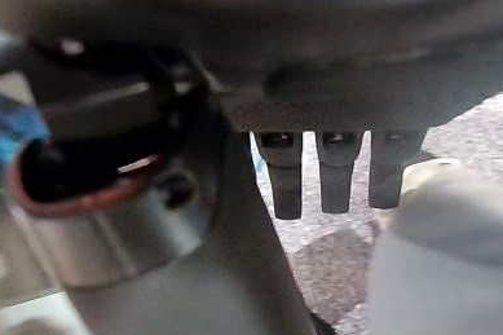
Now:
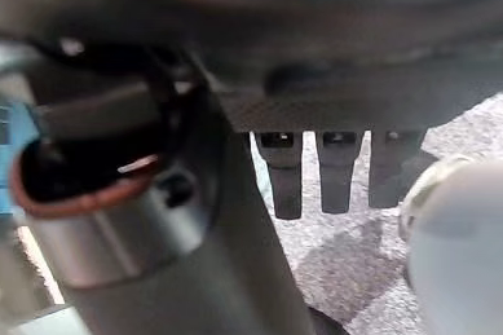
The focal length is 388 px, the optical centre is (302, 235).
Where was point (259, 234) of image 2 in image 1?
on the gripper
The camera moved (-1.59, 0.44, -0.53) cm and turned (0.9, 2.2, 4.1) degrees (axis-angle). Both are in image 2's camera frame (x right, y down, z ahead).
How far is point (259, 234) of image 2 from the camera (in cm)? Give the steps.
Match in image 1: it moves with the camera, so can't triangulate
Depth ~ 8.0 cm
